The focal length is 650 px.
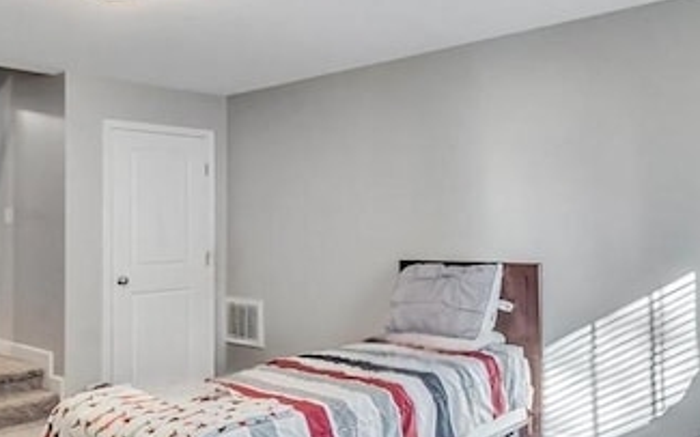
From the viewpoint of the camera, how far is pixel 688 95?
117 inches

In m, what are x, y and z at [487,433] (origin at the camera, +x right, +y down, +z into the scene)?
(0.70, 1.08, 3.19)

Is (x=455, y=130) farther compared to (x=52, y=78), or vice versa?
(x=52, y=78)

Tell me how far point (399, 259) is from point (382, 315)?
41 centimetres

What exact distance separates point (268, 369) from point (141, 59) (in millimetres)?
2334

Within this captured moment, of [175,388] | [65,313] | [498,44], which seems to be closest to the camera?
[175,388]

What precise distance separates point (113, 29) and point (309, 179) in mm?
1634

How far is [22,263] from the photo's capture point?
17.5 feet

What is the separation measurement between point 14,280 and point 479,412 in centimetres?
391

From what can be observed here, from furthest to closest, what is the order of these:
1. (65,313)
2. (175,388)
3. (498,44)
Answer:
(65,313) > (498,44) > (175,388)

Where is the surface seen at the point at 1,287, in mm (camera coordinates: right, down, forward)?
(-2628, 538, 5571)

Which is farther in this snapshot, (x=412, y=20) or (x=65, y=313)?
(x=65, y=313)

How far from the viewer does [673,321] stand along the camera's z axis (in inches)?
117

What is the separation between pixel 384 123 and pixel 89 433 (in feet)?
8.49

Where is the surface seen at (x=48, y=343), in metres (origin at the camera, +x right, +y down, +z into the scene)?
(-2.07, 0.89, 5.02)

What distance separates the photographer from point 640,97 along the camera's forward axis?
10.3 feet

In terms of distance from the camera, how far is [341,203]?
470 cm

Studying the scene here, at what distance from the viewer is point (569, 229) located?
339 centimetres

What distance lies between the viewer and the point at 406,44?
3.95 meters

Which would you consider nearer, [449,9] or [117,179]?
[449,9]

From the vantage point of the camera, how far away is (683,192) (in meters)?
2.96

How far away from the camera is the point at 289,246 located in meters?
5.09

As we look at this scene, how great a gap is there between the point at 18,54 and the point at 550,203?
3.41m
